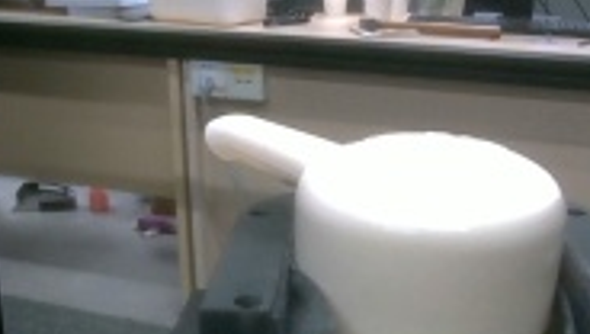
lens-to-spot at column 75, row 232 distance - 7.7 ft.
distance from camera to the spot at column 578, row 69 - 3.0 ft.
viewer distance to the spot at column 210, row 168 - 5.5 ft.
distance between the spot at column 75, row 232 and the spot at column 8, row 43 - 4.3 ft.
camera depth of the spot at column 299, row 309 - 0.3 ft.
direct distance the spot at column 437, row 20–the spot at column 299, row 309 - 5.4 ft.
